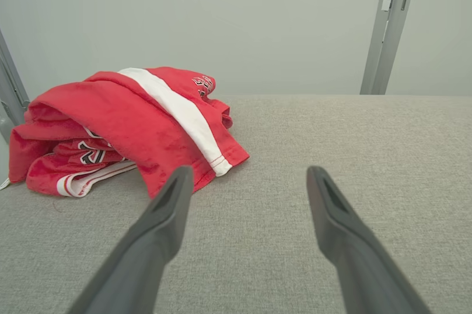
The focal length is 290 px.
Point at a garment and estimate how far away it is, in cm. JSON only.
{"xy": [125, 120], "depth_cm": 25.9}
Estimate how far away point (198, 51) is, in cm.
75.6
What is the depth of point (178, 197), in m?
0.09
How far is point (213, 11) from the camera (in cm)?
70.1
